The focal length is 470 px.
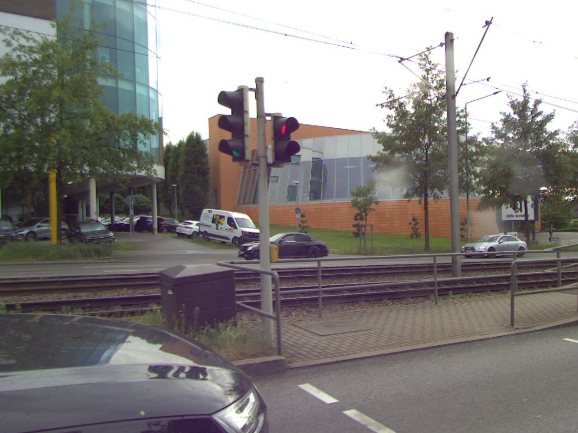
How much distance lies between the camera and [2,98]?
21.8 meters

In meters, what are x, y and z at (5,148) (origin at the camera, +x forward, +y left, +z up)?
(20.30, 12.08, 2.80)

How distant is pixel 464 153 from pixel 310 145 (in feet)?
77.6

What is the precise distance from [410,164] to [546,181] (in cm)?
1431

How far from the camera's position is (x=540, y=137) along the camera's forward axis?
123ft

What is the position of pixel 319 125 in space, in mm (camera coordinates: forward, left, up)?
(70359, -4616, 13054)

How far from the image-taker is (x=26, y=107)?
19118 mm

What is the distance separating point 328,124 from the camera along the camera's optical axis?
71325 mm

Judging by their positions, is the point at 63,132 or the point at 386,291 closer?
the point at 386,291

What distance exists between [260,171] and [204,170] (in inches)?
2165

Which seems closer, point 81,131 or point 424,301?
point 424,301

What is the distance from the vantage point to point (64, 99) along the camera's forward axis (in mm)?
20227

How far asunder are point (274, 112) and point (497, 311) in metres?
4.93

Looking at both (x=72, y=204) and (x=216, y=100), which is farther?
(x=72, y=204)

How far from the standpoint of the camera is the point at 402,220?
162 ft

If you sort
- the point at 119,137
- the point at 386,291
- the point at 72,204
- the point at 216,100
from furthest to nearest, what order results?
the point at 72,204
the point at 119,137
the point at 386,291
the point at 216,100

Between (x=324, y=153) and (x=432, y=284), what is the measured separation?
43049mm

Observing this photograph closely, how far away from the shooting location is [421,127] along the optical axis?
31.6m

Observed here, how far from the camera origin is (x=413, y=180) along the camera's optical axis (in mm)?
37591

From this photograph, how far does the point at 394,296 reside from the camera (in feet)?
32.9

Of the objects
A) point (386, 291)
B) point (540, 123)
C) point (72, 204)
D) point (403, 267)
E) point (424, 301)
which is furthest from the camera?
point (72, 204)

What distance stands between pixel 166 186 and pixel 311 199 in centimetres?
2427

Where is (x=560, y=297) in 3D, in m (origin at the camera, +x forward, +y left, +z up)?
(8.93, -5.23, -1.50)
